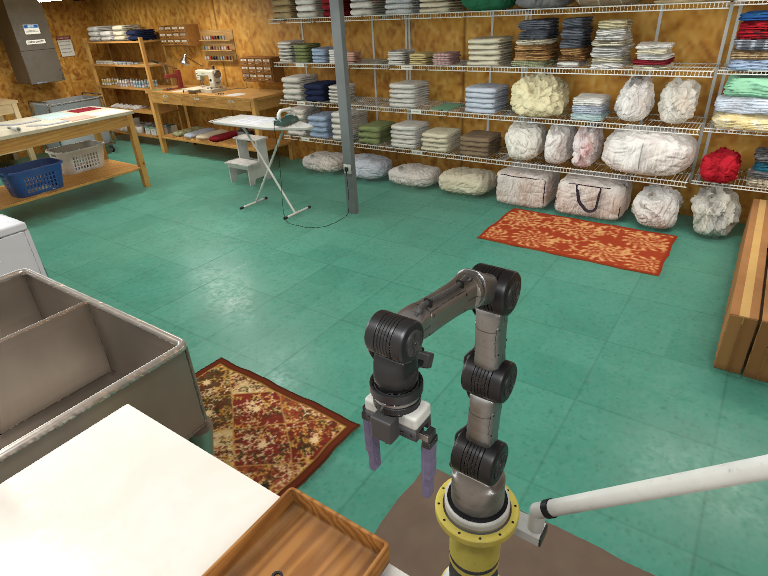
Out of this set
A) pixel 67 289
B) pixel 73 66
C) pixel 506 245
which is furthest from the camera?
pixel 73 66

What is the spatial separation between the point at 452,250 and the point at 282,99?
3.260 m

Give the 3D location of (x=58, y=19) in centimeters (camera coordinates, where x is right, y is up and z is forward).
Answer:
(-495.4, 408.7, 797.3)

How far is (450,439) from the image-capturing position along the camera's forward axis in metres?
2.463

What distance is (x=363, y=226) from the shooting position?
486.2 centimetres

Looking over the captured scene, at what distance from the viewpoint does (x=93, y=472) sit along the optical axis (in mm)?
1169

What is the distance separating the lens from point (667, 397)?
264.3cm

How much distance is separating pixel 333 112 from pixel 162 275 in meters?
2.824

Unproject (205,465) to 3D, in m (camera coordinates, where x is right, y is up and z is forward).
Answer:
(-0.399, -0.397, 1.171)

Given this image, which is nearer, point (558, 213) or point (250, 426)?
point (250, 426)

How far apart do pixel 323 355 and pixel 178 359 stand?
152.5cm

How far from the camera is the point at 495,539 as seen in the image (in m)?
1.035

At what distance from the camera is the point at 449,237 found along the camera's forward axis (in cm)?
454.3

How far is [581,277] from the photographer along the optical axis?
3.794 metres

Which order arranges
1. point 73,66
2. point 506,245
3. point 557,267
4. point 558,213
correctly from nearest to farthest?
point 557,267 → point 506,245 → point 558,213 → point 73,66

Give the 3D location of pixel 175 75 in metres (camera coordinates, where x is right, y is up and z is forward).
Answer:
(-2.930, 2.987, 7.362)

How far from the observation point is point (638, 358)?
2933 millimetres

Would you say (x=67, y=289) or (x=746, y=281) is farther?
(x=746, y=281)

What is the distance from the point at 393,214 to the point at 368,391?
2635mm

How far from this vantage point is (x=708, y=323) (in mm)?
3202

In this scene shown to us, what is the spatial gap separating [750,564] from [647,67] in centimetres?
347.9

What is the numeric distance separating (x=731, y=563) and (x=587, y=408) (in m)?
0.857

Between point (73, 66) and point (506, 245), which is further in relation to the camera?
point (73, 66)
